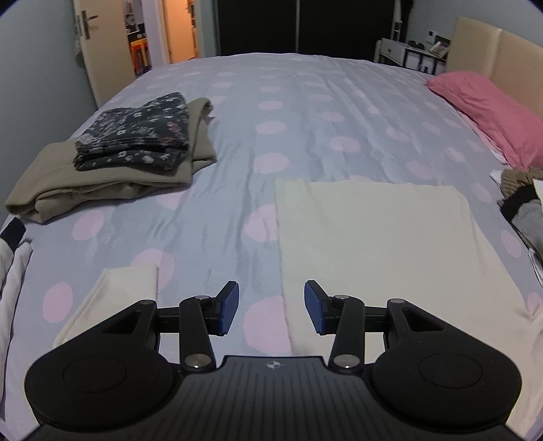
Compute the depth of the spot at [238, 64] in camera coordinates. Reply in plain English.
Depth: 99.1 centimetres.
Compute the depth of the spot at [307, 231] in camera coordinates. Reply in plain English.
Depth: 36.2 centimetres.
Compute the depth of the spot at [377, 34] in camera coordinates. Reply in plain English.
Depth: 158.4 centimetres.
